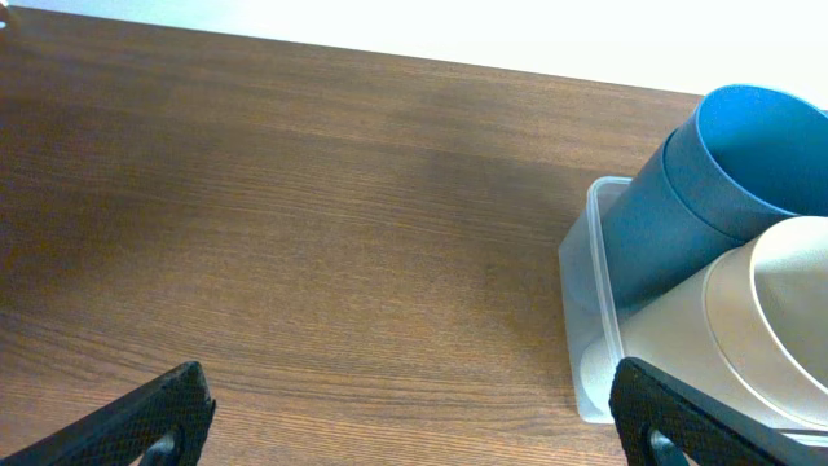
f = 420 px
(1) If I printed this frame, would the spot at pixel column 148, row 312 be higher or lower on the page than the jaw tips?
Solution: Higher
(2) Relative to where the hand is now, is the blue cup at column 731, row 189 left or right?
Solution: Right
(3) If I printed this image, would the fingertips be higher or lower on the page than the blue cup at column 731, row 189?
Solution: Lower
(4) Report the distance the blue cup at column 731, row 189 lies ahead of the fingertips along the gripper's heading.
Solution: ~12.8 centimetres
